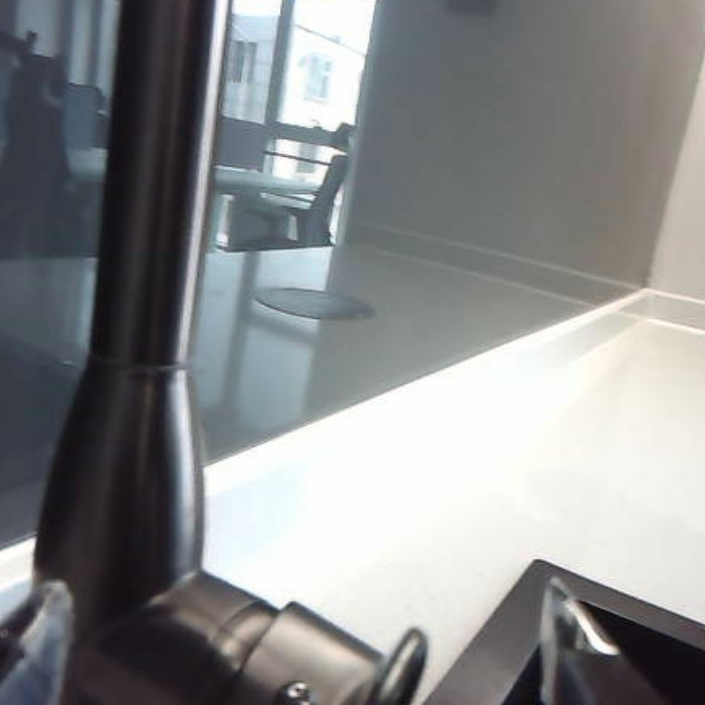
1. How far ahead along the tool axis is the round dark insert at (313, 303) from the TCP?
About 284 mm, forward only.
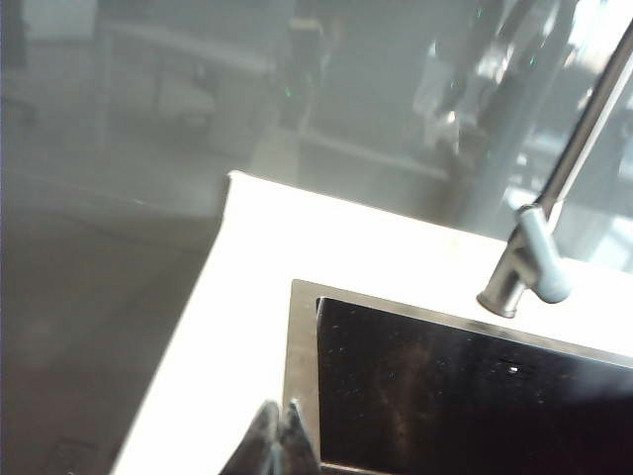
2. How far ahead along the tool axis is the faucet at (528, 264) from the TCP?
About 310 mm, forward only.
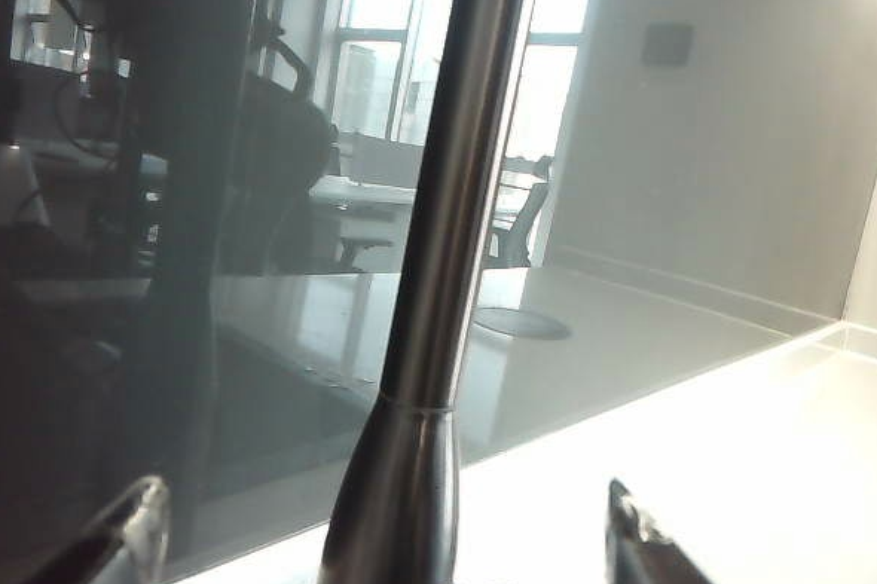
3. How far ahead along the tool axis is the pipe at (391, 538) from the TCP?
About 62 mm, forward only.
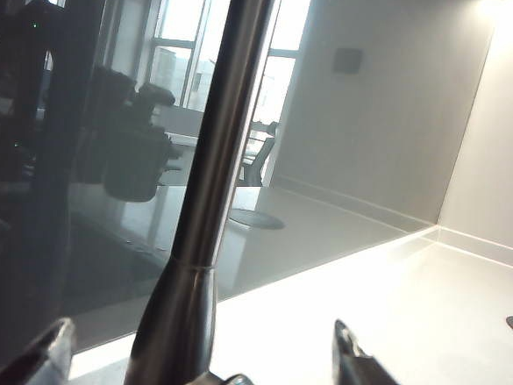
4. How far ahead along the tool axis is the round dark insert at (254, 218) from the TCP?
About 263 mm, forward only.
